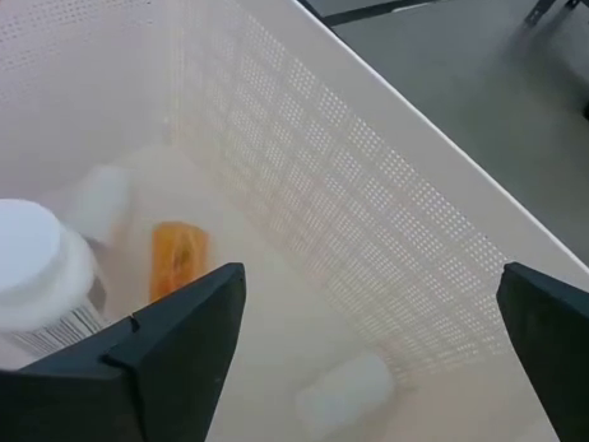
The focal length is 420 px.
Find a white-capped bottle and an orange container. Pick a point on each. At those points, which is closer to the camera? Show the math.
White-capped bottle: pixel (13, 266), depth ≈ 19.1 cm
Orange container: pixel (176, 257), depth ≈ 32.2 cm
Comparison: 19.1 < 32.2
Closer: white-capped bottle
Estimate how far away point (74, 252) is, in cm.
21.1
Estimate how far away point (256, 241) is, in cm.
36.8
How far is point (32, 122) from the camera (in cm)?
30.0
